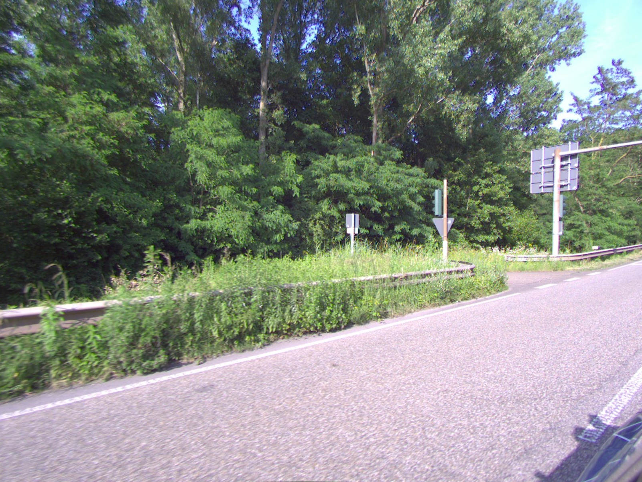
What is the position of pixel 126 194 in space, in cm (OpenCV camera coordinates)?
(-788, -182, 1580)

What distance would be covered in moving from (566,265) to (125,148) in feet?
65.7

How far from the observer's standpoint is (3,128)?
13.0 metres

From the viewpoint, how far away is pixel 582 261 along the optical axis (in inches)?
787

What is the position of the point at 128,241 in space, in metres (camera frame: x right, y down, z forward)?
(-7.19, 0.03, 14.60)

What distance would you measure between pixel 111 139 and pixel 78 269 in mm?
4670

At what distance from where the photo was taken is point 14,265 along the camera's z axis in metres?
12.9

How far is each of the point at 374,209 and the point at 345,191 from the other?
21.0ft

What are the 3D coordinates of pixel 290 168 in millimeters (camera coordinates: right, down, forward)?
(-2115, -4753, 27170)

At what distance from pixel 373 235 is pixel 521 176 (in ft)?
102

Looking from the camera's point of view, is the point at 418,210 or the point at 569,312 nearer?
the point at 569,312

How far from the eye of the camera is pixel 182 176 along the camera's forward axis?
739 inches

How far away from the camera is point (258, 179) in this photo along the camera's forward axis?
913 inches

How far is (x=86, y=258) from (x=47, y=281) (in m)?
1.30

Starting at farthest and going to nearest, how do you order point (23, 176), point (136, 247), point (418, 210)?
point (418, 210), point (136, 247), point (23, 176)

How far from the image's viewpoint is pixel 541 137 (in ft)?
179

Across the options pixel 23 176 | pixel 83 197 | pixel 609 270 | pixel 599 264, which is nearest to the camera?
pixel 23 176

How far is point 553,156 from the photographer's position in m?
21.0

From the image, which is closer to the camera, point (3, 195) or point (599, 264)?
point (3, 195)

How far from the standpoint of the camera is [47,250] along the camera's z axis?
1230 cm

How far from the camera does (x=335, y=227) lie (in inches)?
1029

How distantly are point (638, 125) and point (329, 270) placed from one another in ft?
119

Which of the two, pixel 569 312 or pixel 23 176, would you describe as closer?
pixel 569 312
